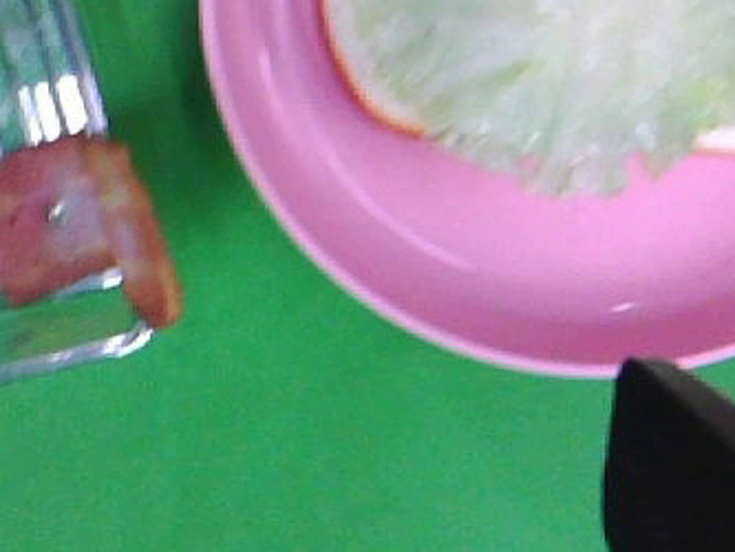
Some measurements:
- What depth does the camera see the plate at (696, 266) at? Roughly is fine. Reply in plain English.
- Roughly 32 cm from the viewpoint.
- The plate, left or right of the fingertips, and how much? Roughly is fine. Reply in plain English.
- About 12 cm right.
